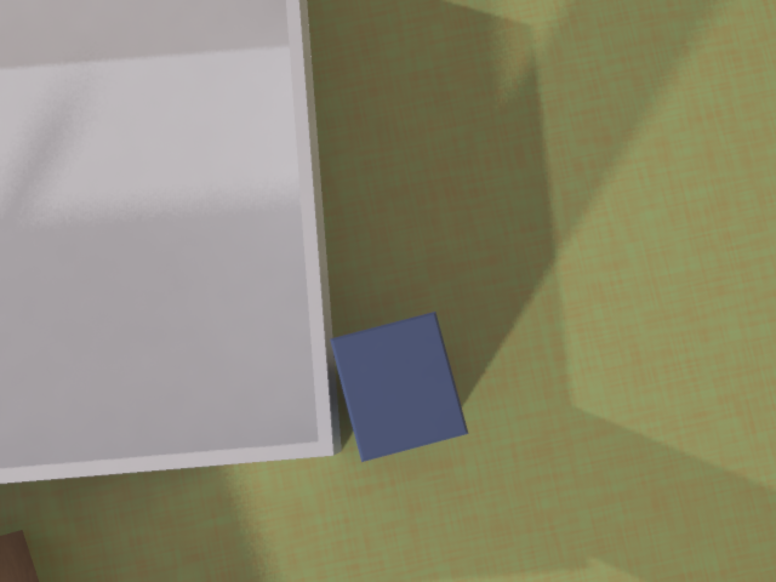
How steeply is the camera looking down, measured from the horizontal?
Approximately 83°
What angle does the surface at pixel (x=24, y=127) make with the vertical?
Approximately 90°
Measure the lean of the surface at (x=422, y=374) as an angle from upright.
Approximately 90°
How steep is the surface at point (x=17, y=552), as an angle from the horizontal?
Approximately 90°
